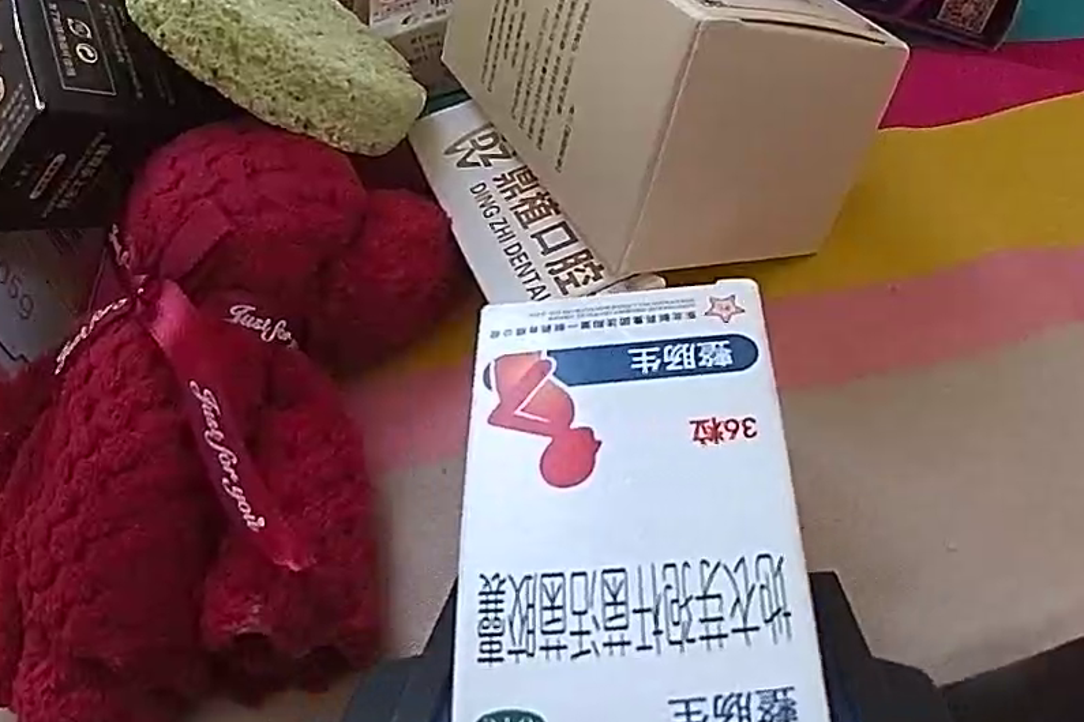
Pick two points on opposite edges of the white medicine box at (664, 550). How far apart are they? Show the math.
Actual size ≈ 3.9 cm
Edge pixels: (459, 573), (801, 536)
Apparent size = √((801 - 459)² + (573 - 536)²) = 344 px
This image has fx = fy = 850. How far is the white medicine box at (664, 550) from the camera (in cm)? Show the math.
Depth = focal length × actual size / apparent size = 850 × 3.9 / 344 = 9.6 cm
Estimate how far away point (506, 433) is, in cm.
10.4
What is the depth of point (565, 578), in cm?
9.3
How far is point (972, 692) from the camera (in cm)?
13.3
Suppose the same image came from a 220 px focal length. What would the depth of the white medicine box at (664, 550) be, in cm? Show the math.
Depth = focal length × actual size / apparent size = 220 × 3.9 / 344 = 2.5 cm
